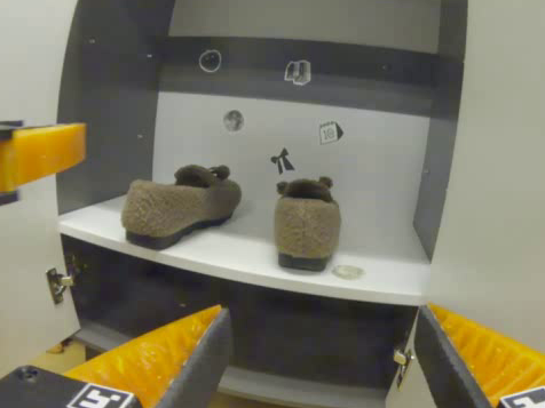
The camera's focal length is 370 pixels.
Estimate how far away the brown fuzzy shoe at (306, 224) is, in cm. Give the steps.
Actual span ≈ 7.3 cm
Edges: (275, 224), (340, 224)
Apparent span = 340 - 275 = 65 px
Distance = focal length · actual span / apparent span = 370 · 7.3 / 65 = 41.6 cm
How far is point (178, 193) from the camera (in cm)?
40.4
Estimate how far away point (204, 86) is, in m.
0.648
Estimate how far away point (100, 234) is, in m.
0.400
